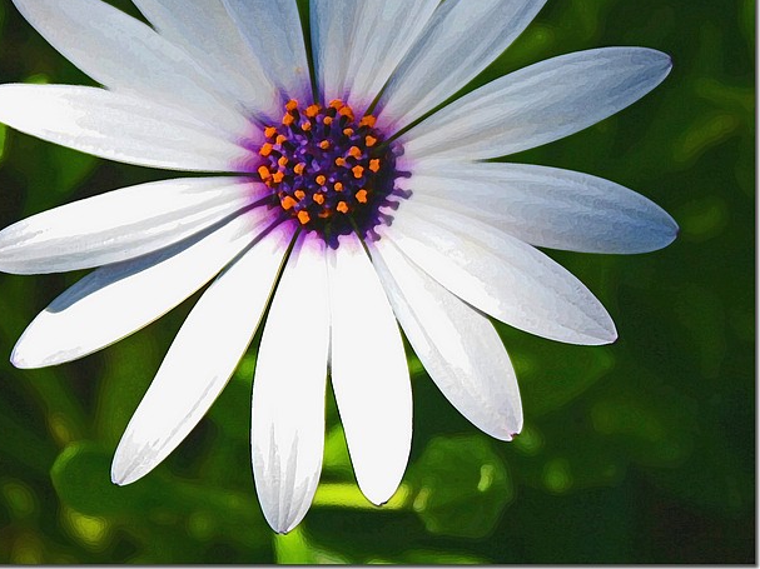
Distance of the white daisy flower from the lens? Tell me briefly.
Looks like 16 cm.
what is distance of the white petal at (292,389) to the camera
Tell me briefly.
Close to 15 cm.
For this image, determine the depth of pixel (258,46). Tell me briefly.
Around 16 cm.
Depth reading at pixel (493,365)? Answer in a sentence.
Pixel (493,365) sits about 15 cm away.
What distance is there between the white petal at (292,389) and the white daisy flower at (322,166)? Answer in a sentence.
It's about 2 cm.
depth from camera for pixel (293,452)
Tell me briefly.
Around 15 cm.
